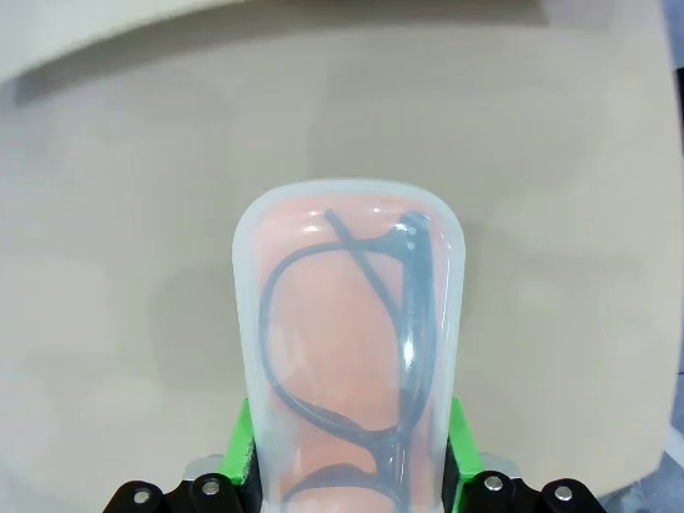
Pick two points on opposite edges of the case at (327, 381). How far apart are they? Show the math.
Physical size ≈ 5.6 cm
Edges: (247, 381), (452, 381)
Apparent size = 452 - 247 = 205 px
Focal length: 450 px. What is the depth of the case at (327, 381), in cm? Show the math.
Depth = focal length · physical size / apparent size = 450 · 5.6 / 205 = 12.3 cm
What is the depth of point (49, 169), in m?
0.191
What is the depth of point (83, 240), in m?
0.206
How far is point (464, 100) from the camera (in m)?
0.210
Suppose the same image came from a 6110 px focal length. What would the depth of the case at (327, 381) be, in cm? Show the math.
Depth = focal length · physical size / apparent size = 6110 · 5.6 / 205 = 166.9 cm
